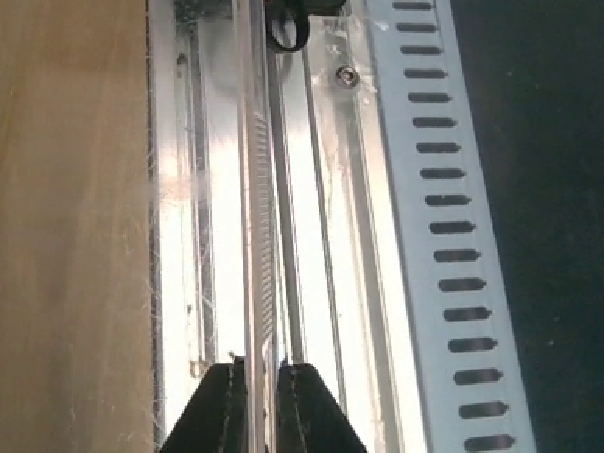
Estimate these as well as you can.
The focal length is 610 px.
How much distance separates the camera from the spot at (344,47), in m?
0.248
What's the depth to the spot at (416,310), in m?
0.226
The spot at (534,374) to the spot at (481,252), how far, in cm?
4.7
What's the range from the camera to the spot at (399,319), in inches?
8.8
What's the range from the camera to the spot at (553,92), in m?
0.265
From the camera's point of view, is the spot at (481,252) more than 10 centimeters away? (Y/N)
Y
